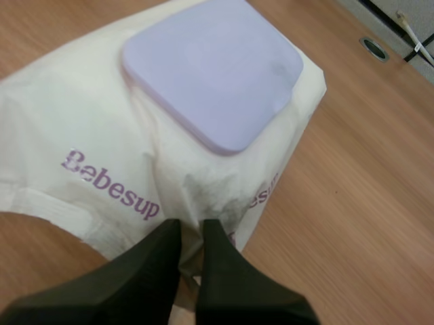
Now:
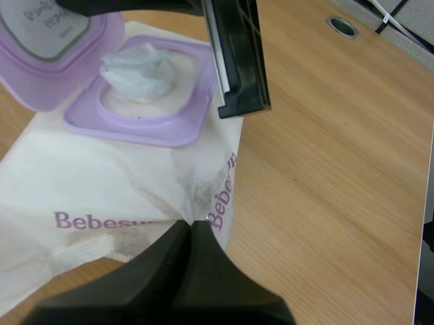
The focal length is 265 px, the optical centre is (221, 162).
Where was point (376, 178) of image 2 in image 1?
[412, 203]
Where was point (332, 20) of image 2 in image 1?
[365, 41]
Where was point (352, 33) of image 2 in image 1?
[384, 56]
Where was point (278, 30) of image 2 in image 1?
[316, 41]
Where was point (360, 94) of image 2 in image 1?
[393, 116]
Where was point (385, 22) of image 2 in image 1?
[416, 50]
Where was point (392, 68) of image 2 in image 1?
[421, 97]
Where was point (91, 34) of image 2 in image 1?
out of view
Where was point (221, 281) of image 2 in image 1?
on the gripper
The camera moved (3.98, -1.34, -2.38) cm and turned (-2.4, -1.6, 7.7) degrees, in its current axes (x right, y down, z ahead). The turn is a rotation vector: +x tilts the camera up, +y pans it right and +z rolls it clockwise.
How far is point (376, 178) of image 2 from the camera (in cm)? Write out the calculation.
Same point in image 1: (412, 203)
Lens distortion: small
Corrected for the turn = (412, 203) rotated by (2.4, 1.6, -7.7) degrees = (426, 166)
Parallax in x = 426 − 376 = 50 px
Pixels from centre = 426 − 221 = 205 px
Depth = (focal length × move right − pixels from centre × move ahead) / parallax = (265 × 3.98 − 205 × (-2.38)) / 50 = (1054.7 − (-487.9)) / 50 = 1542.6 / 50 = 30.9 cm
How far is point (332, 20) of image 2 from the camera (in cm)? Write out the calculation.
Same point in image 1: (365, 41)
Lens distortion: small
Corrected for the turn = (365, 41) rotated by (2.4, 1.6, -7.7) degrees = (359, 6)
Parallax in x = 359 − 332 = 27 px
Pixels from centre = 359 − 221 = 138 px
Depth = (focal length × move right − pixels from centre × move ahead) / parallax = (265 × 3.98 − 138 × (-2.38)) / 27 = (1054.7 − (-328.44)) / 27 = 1383.14 / 27 = 51.2 cm
